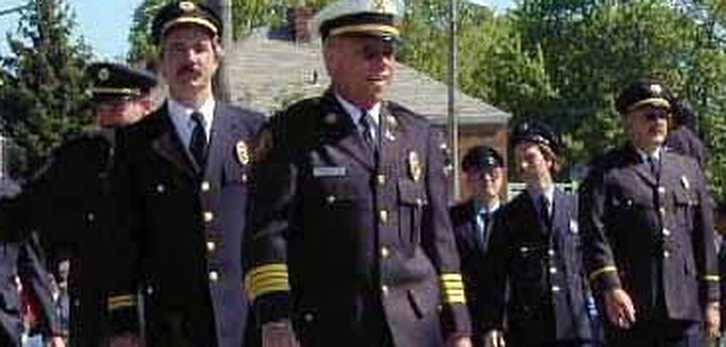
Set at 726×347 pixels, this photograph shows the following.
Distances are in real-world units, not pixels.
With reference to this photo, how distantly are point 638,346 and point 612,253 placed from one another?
1.58 ft

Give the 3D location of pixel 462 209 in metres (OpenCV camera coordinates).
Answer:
(0.61, 0.22, 13.83)

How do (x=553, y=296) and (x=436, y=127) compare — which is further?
(x=553, y=296)

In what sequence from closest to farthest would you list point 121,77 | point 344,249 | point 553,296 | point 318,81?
point 344,249
point 121,77
point 553,296
point 318,81

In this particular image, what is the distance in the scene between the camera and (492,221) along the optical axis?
1345cm

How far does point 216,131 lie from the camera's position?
8.46 metres

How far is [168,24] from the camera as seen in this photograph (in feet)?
27.8

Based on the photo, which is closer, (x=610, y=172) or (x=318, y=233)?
(x=318, y=233)

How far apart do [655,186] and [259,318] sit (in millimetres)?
4454

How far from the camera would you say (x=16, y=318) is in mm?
10462

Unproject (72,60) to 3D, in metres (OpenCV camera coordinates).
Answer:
(-8.42, -3.28, 65.86)

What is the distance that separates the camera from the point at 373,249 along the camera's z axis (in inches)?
290

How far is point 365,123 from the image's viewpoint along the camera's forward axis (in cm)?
750

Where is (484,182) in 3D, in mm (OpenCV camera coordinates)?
(739, 54, 13765)

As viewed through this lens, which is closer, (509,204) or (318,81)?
(509,204)

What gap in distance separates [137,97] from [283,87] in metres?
65.5

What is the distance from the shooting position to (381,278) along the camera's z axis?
289 inches

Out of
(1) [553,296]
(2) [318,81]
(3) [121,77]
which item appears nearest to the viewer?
(3) [121,77]

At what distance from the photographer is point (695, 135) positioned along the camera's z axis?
13.0m

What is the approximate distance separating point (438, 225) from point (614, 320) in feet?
12.1

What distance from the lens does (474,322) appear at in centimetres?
1306

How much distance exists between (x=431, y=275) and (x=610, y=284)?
372 centimetres

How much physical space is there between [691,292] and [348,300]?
4195mm
